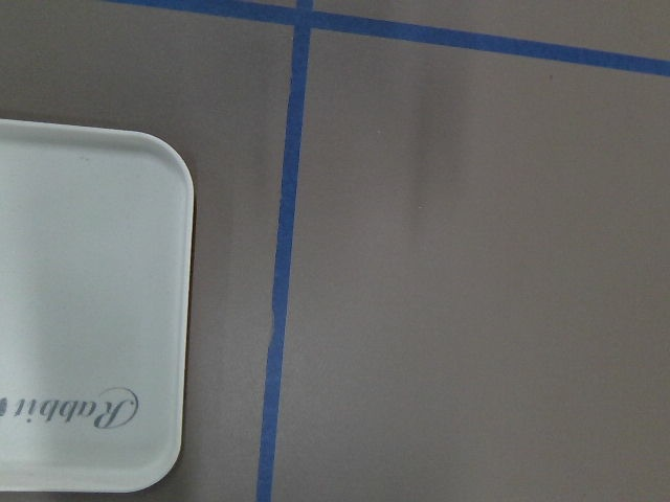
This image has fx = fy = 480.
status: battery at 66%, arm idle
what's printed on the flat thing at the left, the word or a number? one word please word
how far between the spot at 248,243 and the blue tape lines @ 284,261 ~1.0 inches
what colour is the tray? white
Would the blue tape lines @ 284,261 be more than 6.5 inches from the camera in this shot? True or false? true
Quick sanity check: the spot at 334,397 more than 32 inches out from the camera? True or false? false
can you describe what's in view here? a plain brownish-grey surface is marked with blue lines that cross near the top. at the left there's part of a white tray with rounded corners, and the word rabbit is printed on it upside down. the right side of the surface is empty.
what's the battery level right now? the battery is at 66%.
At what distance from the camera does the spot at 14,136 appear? ~11.0 inches
